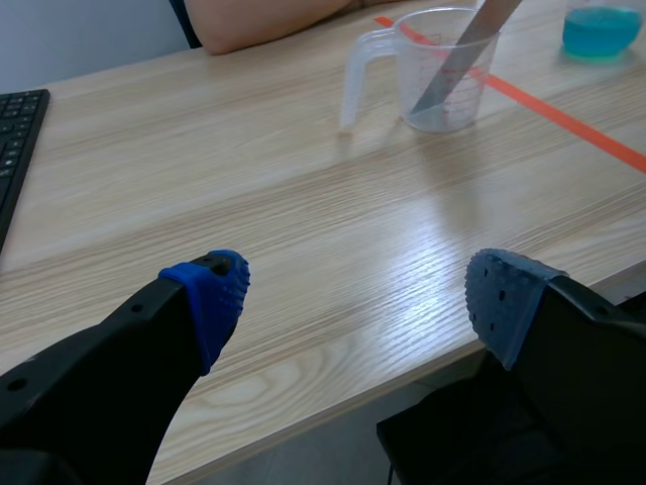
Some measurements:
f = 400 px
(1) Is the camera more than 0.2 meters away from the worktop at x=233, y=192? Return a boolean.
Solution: True
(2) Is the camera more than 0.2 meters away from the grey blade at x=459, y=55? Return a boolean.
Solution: True
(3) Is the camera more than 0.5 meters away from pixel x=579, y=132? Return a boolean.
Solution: False
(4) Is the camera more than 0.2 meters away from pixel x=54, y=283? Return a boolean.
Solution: True
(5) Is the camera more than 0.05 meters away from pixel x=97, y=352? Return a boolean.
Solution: True
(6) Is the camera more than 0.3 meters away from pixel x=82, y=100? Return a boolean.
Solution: True
